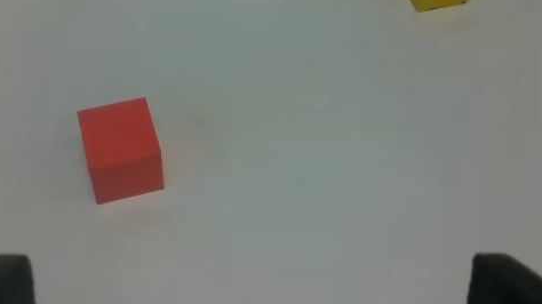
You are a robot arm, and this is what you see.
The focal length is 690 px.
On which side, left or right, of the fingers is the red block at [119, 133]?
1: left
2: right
1
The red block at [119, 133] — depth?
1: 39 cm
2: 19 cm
1
